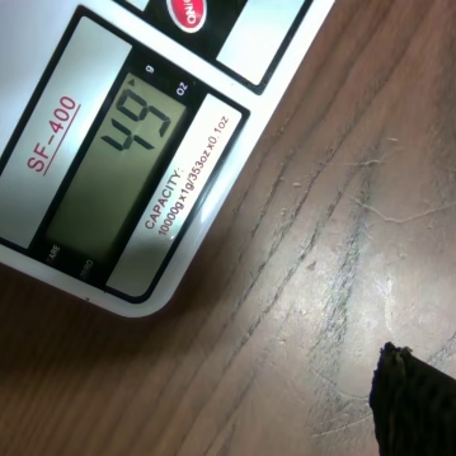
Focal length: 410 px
Q1. The gripper needs to line up with the grey LCD display at (x=118, y=165); what side-to-side move does that take? Answer in m.
A1. 0.018 metres to the left

Q2. If we only count the gripper's forward direction, how far is the grey LCD display at (x=118, y=165) from the fingertips? Answer in m.
A2. 0.047 metres

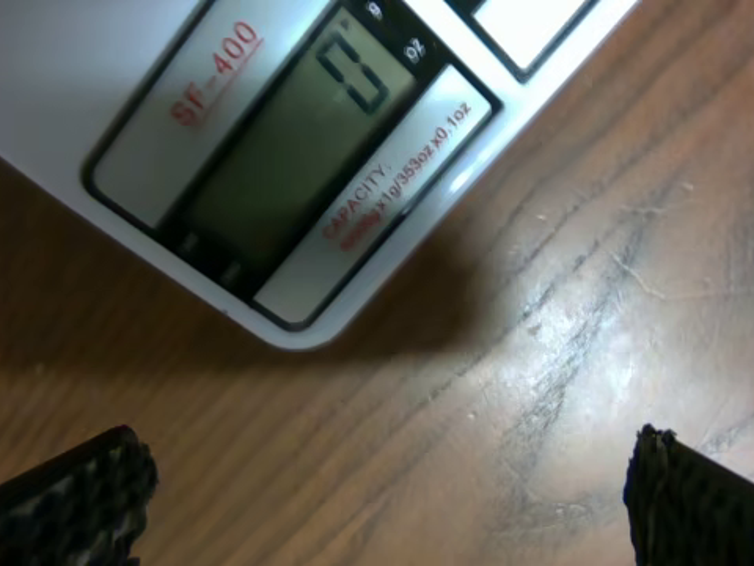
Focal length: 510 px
Q3. The gripper needs to line up with the scale at (x=76, y=79); what side-to-side move does that take? Answer in m.
A3. 0.059 metres to the left

Q4. If we only count the gripper's forward direction, how far is the scale at (x=76, y=79) from the fingertips? Answer in m.
A4. 0.031 metres

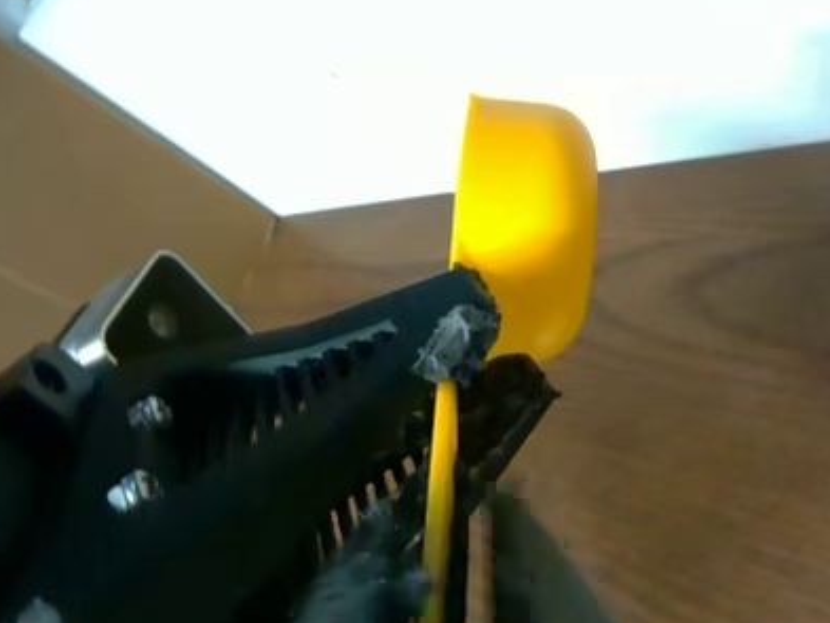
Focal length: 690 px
Q5. The gripper needs to line up with the cup at (x=529, y=218); what side-to-side move does that take? Answer in m.
A5. 0.021 metres to the right

Q6. If we only count the gripper's forward direction, how far is the cup at (x=529, y=218) from the fingertips? Answer in m.
A6. 0.059 metres

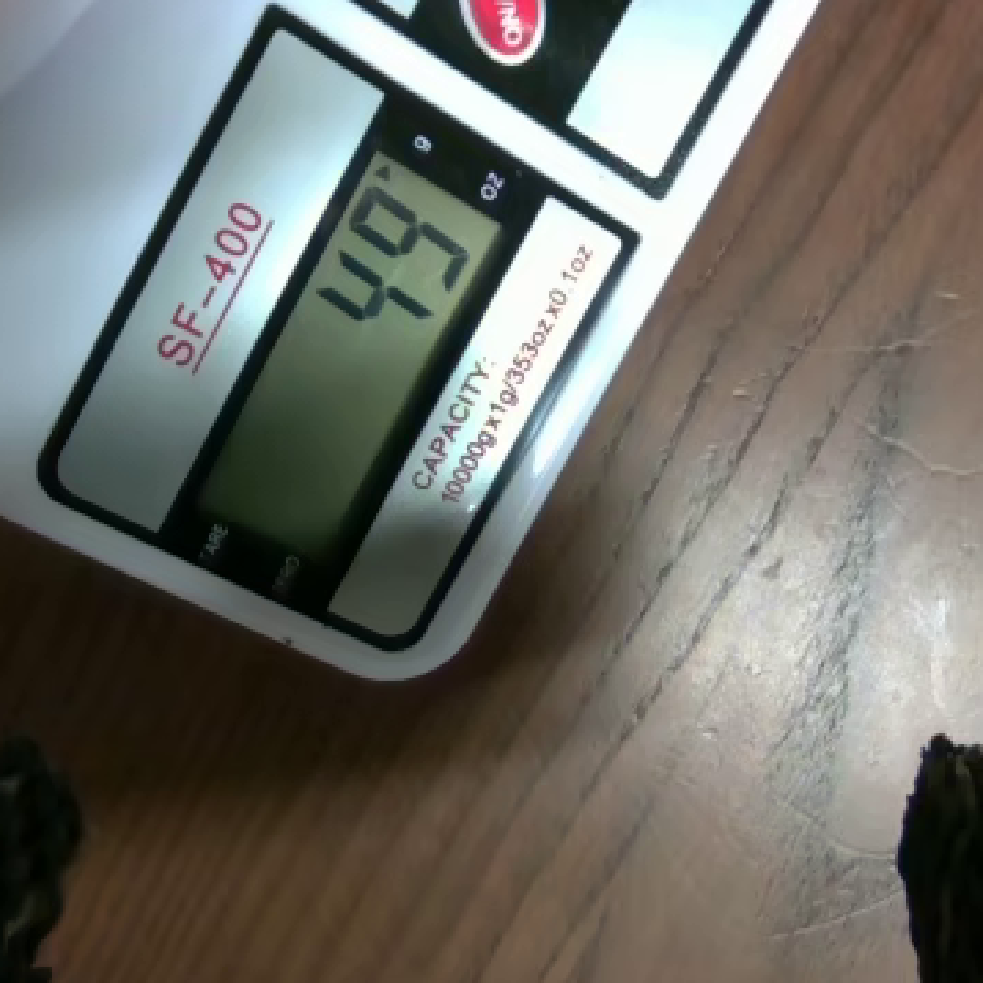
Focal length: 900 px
Q7. The gripper needs to line up with the display at (x=369, y=341); what side-to-side move does that take? Answer in m.
A7. 0.017 metres to the left

Q8. If we only count the gripper's forward direction, how far is the display at (x=369, y=341) from the fingertips? Answer in m.
A8. 0.048 metres

